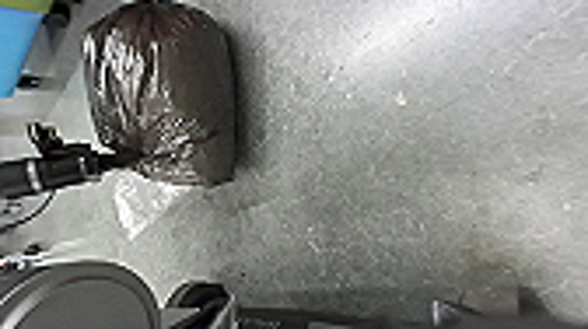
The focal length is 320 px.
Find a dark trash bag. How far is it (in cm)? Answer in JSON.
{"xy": [159, 75], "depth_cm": 47.5}
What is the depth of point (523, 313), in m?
0.358
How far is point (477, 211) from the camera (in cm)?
39.8
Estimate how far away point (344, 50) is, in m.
0.484
